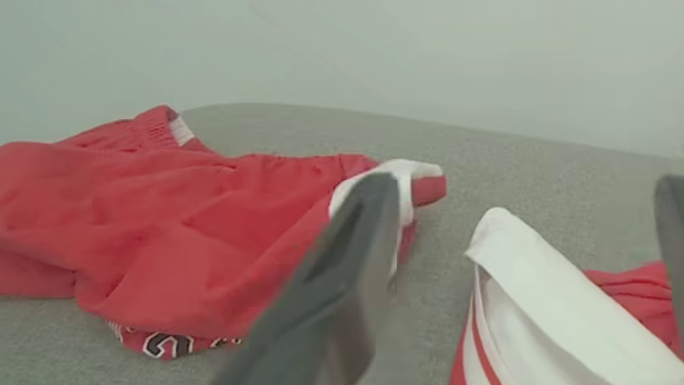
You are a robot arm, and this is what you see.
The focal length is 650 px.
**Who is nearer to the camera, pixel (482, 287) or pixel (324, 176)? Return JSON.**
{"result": "pixel (482, 287)"}

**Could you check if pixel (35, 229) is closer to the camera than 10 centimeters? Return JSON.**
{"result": false}

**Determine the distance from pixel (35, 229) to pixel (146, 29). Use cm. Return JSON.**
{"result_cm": 47.9}

